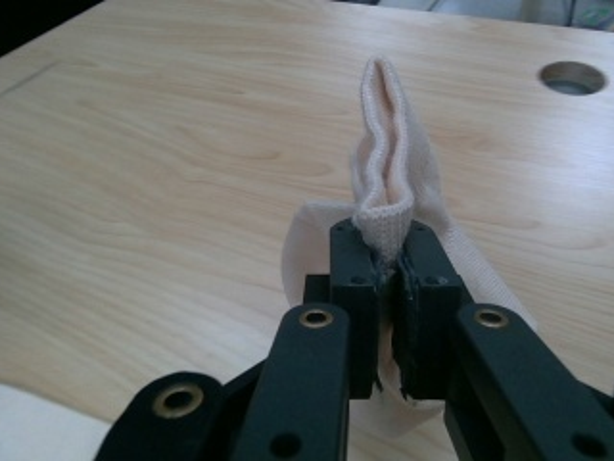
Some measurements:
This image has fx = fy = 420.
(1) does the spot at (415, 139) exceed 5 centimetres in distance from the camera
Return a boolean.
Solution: true
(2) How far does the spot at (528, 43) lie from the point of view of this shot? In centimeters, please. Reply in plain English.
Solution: Estimated at 34.8 centimetres.
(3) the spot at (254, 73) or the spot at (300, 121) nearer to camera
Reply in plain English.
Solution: Going with the spot at (300, 121).
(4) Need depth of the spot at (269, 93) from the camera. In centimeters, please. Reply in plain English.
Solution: The camera is 35.5 centimetres from the spot at (269, 93).
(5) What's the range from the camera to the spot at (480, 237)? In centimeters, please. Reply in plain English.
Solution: The spot at (480, 237) sits about 22.7 centimetres away.
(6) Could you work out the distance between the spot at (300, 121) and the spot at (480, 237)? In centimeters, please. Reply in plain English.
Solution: Somewhere around 16.4 centimetres.
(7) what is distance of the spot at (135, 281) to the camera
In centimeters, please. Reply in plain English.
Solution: Somewhere near 24.8 centimetres.
